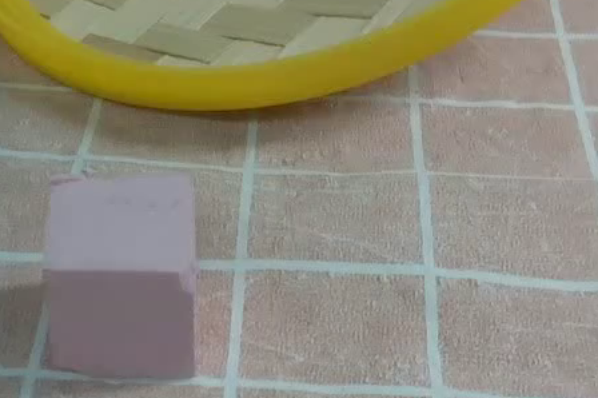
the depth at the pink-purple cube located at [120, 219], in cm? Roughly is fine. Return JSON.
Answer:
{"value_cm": 27}
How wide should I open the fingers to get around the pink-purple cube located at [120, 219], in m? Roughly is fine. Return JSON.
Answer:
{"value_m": 0.03}
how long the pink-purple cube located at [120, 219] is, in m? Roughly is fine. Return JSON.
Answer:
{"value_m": 0.05}
